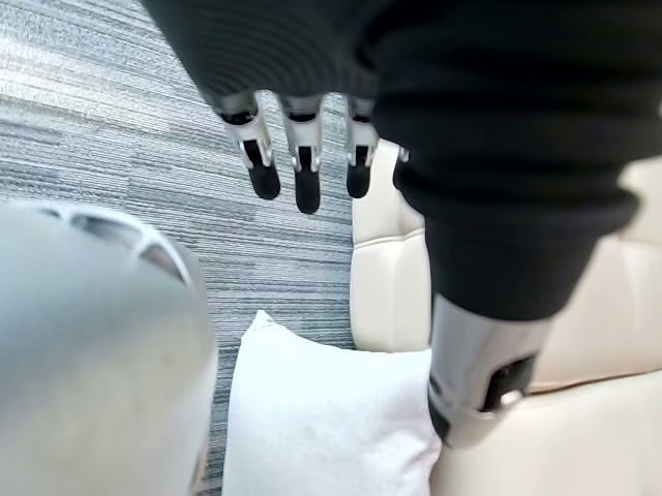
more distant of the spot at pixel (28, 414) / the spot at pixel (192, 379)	The spot at pixel (192, 379)
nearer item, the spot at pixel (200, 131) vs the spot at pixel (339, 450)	The spot at pixel (339, 450)
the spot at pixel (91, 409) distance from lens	4.5 inches
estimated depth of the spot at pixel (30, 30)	17.6 inches
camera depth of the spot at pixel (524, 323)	2.6 inches
